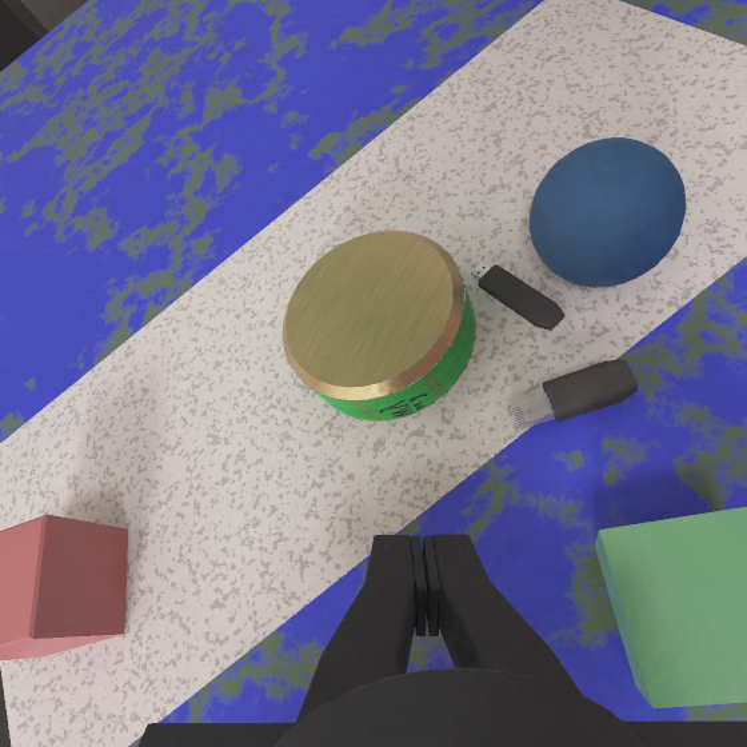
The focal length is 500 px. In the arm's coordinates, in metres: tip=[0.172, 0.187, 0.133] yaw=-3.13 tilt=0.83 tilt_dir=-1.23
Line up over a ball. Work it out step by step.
Ball: pixel (607, 212)
Going straight down, the gripper lands at: (471, 574)
Gap right in the image ≈ 0.066 m
Gap up in the image ≈ 0.113 m
Image right, in the arm's axes = (cos(yaw), sin(yaw)) = (cos(-3.13), sin(-3.13)) = (-1.000, -0.012)
Image up, in the arm's axes = (-sin(yaw), cos(yaw)) = (0.012, -1.000)
Move = gap right × image right + gap up × image up = 0.066 × (-1.000, -0.012) + 0.113 × (0.012, -1.000) = (-0.065, -0.114) m
Goal = tip + move = (0.172, 0.187) + (-0.065, -0.114) = (0.107, 0.073) m
Length of the move = √((-0.065)² + (-0.114)²) = 0.131 m
Lined up to begin with (within 0.02 m)? 0.131 ≥ 0.02, so no
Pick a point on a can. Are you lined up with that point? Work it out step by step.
Can: pixel (380, 326)
Going straight down, the gripper lands at: (471, 574)
Gap right in the image ≈ -0.024 m
Gap up in the image ≈ 0.095 m
Image right, in the arm's axes = (cos(yaw), sin(yaw)) = (cos(-3.13), sin(-3.13)) = (-1.000, -0.012)
Image up, in the arm's axes = (-sin(yaw), cos(yaw)) = (0.012, -1.000)
Move = gap right × image right + gap up × image up = -0.024 × (-1.000, -0.012) + 0.095 × (0.012, -1.000) = (0.025, -0.095) m
Goal = tip + move = (0.172, 0.187) + (0.025, -0.095) = (0.197, 0.092) m
Length of the move = √(0.025² + (-0.095)²) = 0.098 m
Lined up (within 0.02 m)? 0.098 ≥ 0.02, so no
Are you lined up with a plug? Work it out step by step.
Plug: pixel (575, 394)
Going straight down, the gripper lands at: (471, 574)
Gap right in the image ≈ 0.048 m
Gap up in the image ≈ 0.062 m
Image right, in the arm's axes = (cos(yaw), sin(yaw)) = (cos(-3.13), sin(-3.13)) = (-1.000, -0.012)
Image up, in the arm's axes = (-sin(yaw), cos(yaw)) = (0.012, -1.000)
Move = gap right × image right + gap up × image up = 0.048 × (-1.000, -0.012) + 0.062 × (0.012, -1.000) = (-0.047, -0.063) m
Goal = tip + move = (0.172, 0.187) + (-0.047, -0.063) = (0.125, 0.124) m
Length of the move = √((-0.047)² + (-0.063)²) = 0.079 m
Lined up (within 0.02 m)? 0.079 ≥ 0.02, so no
